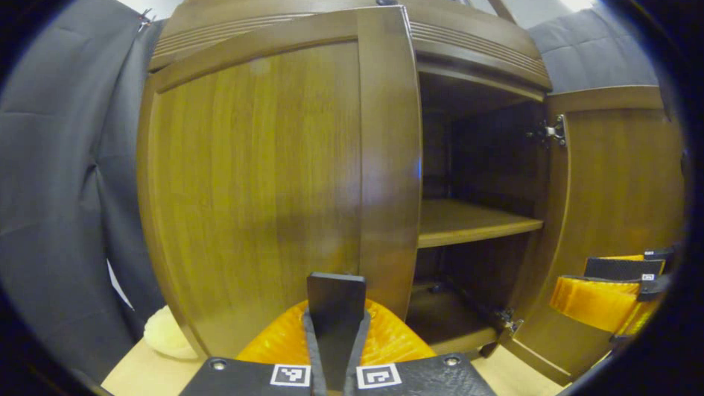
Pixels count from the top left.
The camera sees the surface at [333, 322] at a depth of 10.8cm.
The camera sees the surface at [317, 45] at a depth of 12.3cm.
The camera sees the surface at [398, 343] at a depth of 8.6cm.
The camera sees the surface at [282, 365] at a depth of 6.9cm.
